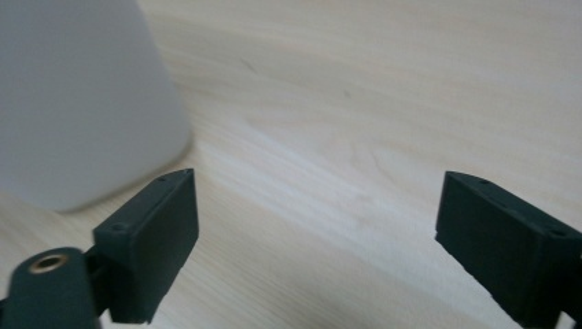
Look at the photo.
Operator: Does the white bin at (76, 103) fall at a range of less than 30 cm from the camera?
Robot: yes
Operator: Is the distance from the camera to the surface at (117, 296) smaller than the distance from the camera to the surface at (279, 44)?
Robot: yes
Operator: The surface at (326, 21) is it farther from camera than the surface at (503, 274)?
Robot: yes
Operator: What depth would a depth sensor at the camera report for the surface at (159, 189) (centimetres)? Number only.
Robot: 8.1
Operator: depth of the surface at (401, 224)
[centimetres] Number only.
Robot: 16.3
